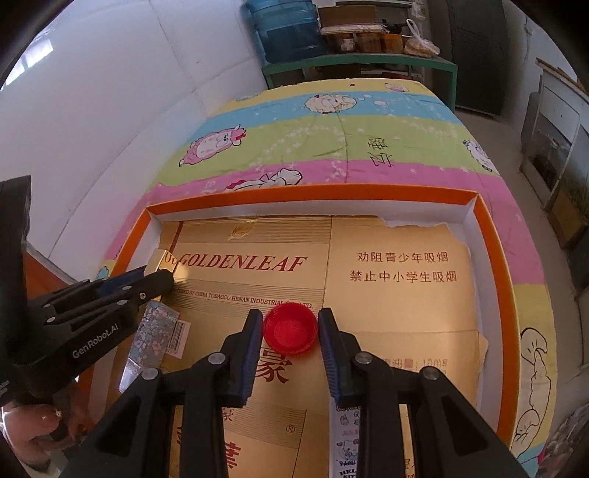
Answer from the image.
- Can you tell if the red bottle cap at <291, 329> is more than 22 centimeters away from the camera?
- no
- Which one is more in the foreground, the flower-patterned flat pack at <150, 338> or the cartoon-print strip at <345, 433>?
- the cartoon-print strip
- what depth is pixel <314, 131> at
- 25.8 centimeters
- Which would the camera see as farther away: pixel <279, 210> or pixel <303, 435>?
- pixel <279, 210>
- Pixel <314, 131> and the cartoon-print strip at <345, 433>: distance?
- 30.3 centimeters
